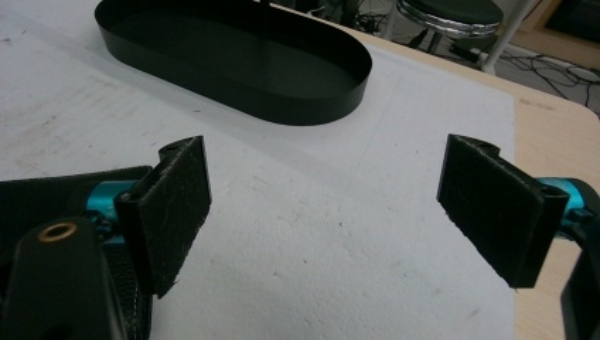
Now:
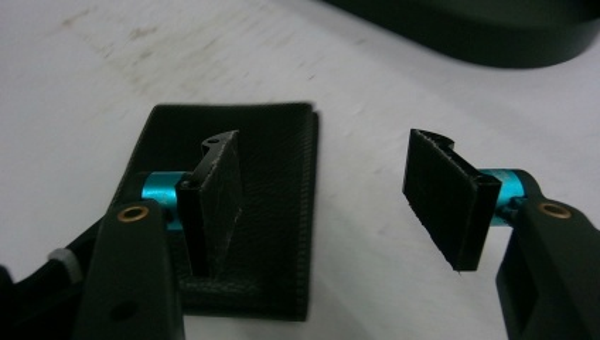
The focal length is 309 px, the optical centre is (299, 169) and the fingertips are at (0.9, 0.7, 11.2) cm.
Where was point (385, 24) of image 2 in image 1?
[216, 98]
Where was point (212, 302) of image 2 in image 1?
out of view
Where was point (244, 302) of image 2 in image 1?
out of view
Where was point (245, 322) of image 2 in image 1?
out of view
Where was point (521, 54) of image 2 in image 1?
[313, 115]
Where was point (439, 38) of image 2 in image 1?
[255, 107]
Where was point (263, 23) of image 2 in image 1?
[107, 98]
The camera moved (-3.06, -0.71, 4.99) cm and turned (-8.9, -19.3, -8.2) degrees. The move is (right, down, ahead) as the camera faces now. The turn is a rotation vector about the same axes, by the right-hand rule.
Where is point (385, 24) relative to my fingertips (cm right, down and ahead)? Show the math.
Match in image 1: (216, 98)
Lens distortion: small
Without the rotation = (216, 98) rotated by (8.9, 19.3, 8.2) degrees = (335, 44)
Parallax in x = 335 - 385 = -50 px
Pixels from centre = 335 - 299 = 36 px
Depth = (focal length * move right - pixels from centre * move ahead) / parallax = (309 * (-3.06) - 36 * 4.99) / (-50) = (-945.54 - 179.64) / (-50) = -1125.18 / (-50) = 22.5 cm
Right of the camera = (x - centre x) * depth / focal length = (385 - 299) * 22.5 / 309 = 6.3 cm
Down from the camera = (y - centre y) * depth / focal length = (24 - 169) * 22.5 / 309 = -10.6 cm
From the fingertips = (right, down, depth) - fingertips = (6.3, -10.6, 22.5) - (0.9, 0.7, 11.2) = (5.4, -11.3, 11.3) cm
Would the fingertips close on that exact spot? no
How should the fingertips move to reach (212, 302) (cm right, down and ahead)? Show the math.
Match in image 1: out of view, so can't triangulate
Estimated depth ≈ 12.4 cm
Right of the camera = (x - centre x) * depth / focal length = (212 - 299) * 12.4 / 309 = -3.5 cm
Down from the camera = (y - centre y) * depth / focal length = (302 - 169) * 12.4 / 309 = 5.3 cm
From the fingertips = (right, down, depth) - fingertips = (-3.5, 5.3, 12.4) - (0.9, 0.7, 11.2) = (-4.4, 4.6, 1.2) cm
Would the fingertips close on that exact spot? no
